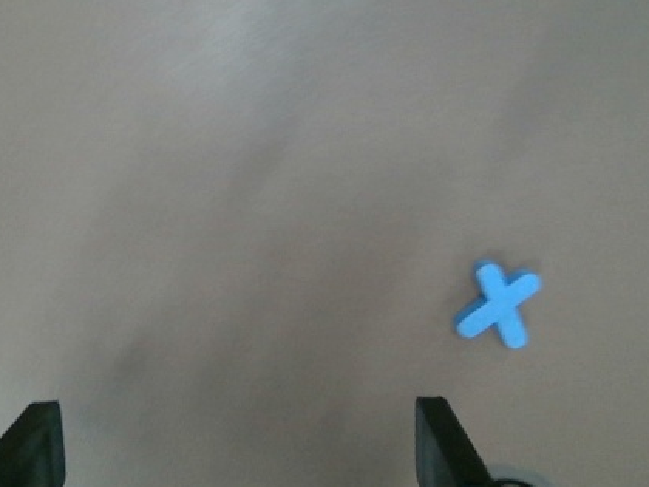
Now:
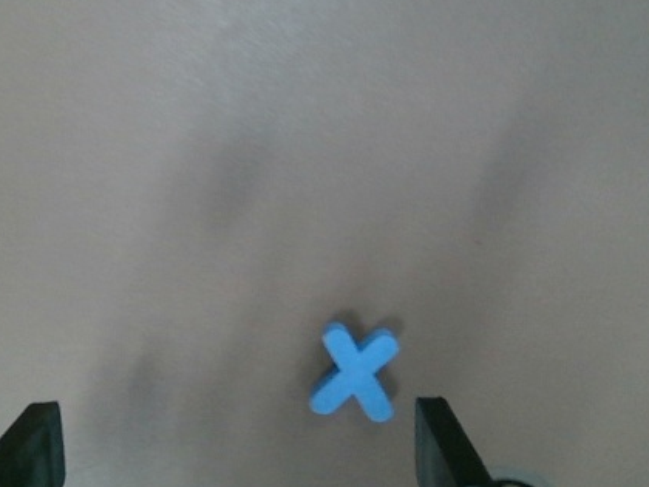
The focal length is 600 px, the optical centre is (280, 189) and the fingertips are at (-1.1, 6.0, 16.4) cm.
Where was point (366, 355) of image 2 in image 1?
[511, 289]
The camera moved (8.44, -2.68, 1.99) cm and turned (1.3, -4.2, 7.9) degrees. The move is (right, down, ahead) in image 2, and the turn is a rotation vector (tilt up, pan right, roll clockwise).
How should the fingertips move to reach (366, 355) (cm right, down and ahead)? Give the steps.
Same point in image 1: (511, 289)
Lens distortion: small
With the camera's turn undone = (511, 289) rotated by (-1.3, 4.2, -7.9) degrees = (577, 269)
Disparity in x = 577 − 366 = 211 px
Pixels from centre = 577 − 280 = 297 px
Depth = (focal length × move right − pixels from centre × move ahead) ÷ disparity = (600 × 8.44 − 297 × 1.99) ÷ 211 = (5064 − 591.03) ÷ 211 = 4472.97 ÷ 211 = 21.2 cm
Right of the camera = (x − centre x) × depth ÷ focal length = (366 − 280) × 21.2 ÷ 600 = 3.0 cm
Down from the camera = (y − centre y) × depth ÷ focal length = (355 − 189) × 21.2 ÷ 600 = 5.9 cm
Offset = (right, down, depth) − fingertips = (3.0, 5.9, 21.2) − (-1.1, 6.0, 16.4) = (4.1, -0.1, 4.8) cm
Between the fingers? no
